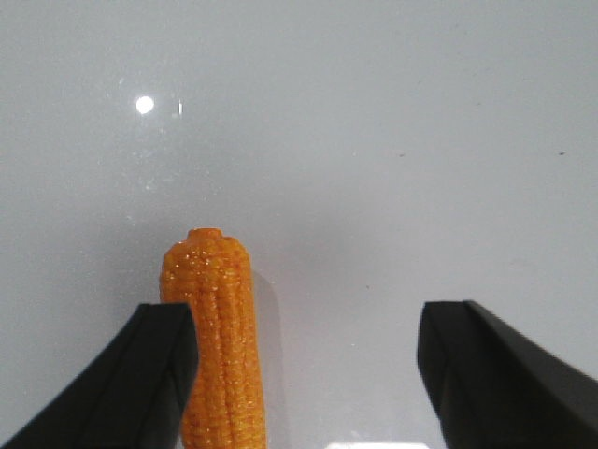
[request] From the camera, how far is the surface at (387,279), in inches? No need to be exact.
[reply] 10 in
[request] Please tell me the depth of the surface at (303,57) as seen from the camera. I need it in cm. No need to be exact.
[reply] 30 cm
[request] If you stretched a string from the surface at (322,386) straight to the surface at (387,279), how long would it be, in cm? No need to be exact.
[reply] 7 cm
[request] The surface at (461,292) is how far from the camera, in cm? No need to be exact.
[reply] 27 cm
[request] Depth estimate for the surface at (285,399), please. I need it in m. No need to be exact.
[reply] 0.25 m
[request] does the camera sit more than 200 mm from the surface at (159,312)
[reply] no
